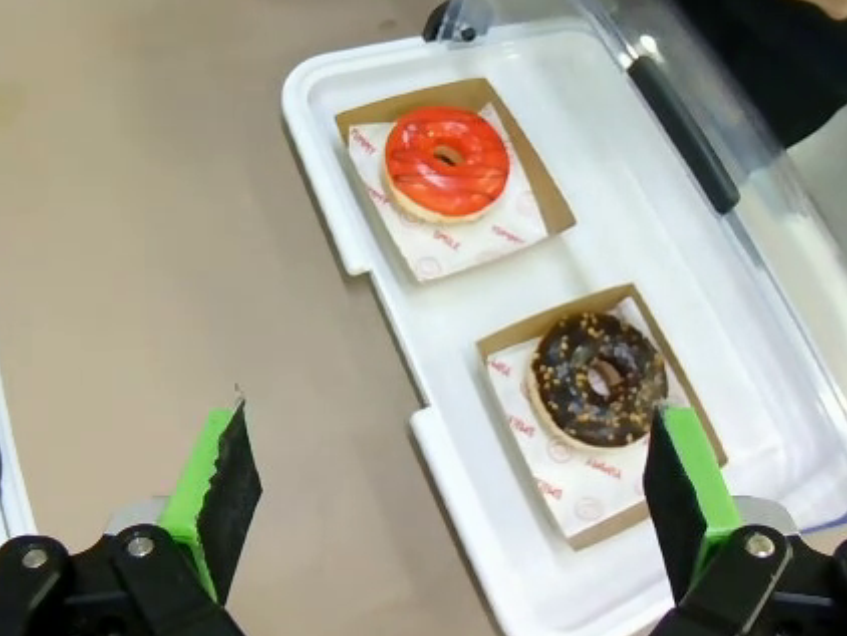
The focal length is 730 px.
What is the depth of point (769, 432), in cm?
48.8
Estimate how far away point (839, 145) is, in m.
1.978
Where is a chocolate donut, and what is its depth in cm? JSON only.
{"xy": [597, 378], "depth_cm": 45.0}
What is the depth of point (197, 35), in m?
0.563
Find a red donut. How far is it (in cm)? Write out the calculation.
Location: (444, 155)
Endpoints: (386, 164), (508, 164)
Apparent span = 508 - 386 = 122 px
Actual span ≈ 8.7 cm
Depth = focal length · actual span / apparent span = 730 · 8.7 / 122 = 52.1 cm
